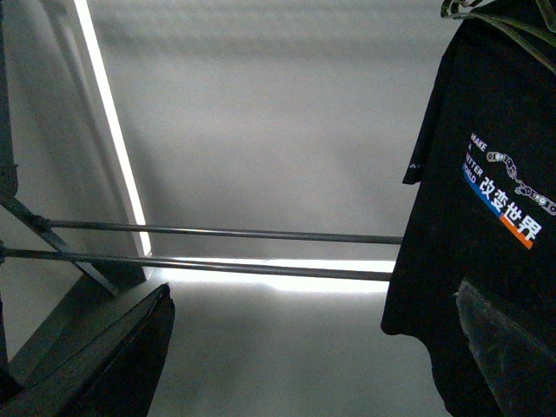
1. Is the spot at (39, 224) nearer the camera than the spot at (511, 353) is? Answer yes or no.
No.
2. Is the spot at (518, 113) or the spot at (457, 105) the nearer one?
The spot at (518, 113), I think.
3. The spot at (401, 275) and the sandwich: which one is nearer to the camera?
I can't spot any sandwich.
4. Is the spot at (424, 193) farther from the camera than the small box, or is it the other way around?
I'd need a view that shows the small box, and this one doesn't.
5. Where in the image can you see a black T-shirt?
(486, 260)
